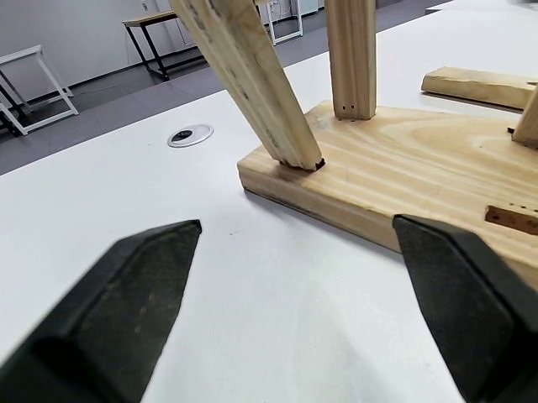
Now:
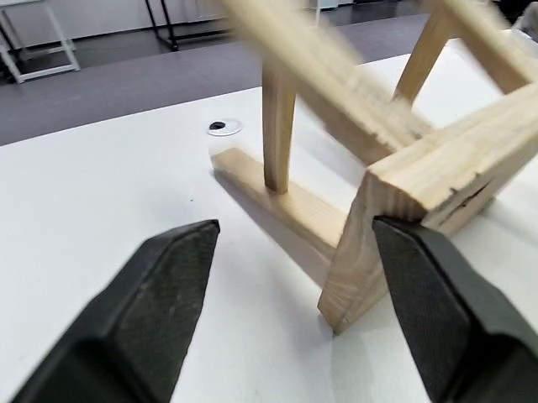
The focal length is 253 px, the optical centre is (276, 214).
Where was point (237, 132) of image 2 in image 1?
[207, 138]
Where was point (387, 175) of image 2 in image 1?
moved
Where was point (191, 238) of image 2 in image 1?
on the gripper
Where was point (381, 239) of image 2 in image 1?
on the gripper
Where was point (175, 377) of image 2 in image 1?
on the gripper
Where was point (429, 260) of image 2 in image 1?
on the gripper
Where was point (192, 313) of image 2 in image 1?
on the gripper
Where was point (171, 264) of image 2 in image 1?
on the gripper
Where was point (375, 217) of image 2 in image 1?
on the gripper
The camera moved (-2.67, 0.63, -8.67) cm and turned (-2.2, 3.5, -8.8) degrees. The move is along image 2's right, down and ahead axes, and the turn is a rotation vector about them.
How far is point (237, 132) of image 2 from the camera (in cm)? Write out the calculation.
Match in image 1: (207, 138)
Lens distortion: small
With the camera's turn undone = (207, 138) rotated by (2.2, -3.5, 8.8) degrees = (203, 115)
Parallax in x = 203 - 237 = -34 px
Pixels from centre = 203 - 276 = -73 px
Depth = (focal length * move right - pixels from centre * move ahead) / parallax = (253 * (-2.67) - (-73) * (-8.67)) / (-34) = (-675.51 - 632.91) / (-34) = -1308.42 / (-34) = 38.5 cm
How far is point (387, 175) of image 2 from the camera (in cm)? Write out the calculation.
Match in image 1: it moved, so can't triangulate
Estimated depth ≈ 8.3 cm
